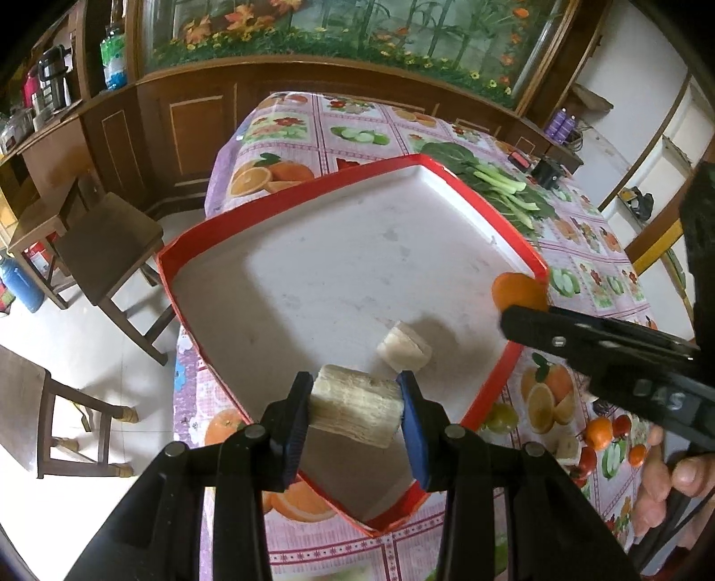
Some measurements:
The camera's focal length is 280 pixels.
Which one is less deep in the scene, point column 237, row 371 or point column 158, row 311? Point column 237, row 371 is nearer.
Please tell me the depth of point column 322, row 233 as seen from the camera. Measure in millimetres. Roughly is fine. Estimated at 211 mm.
Depth estimate for point column 461, row 281, please. Measure in millimetres. Roughly is fine. Its depth is about 225 mm.
How far does point column 512, row 119 sit from point column 158, row 311? Measure in millimetres. Roughly is fine. Just about 1898 mm.
Is point column 512, row 119 less than 500 mm from the camera? Yes or no? No
Tell me the distance between point column 237, row 371 and point column 370, row 149. Measure in millimetres. Roughly is fine. The distance is about 310 mm.
Could you estimate how far point column 370, row 149 is from the camera? Measure in millimetres. Roughly is fine. Close to 315 mm.
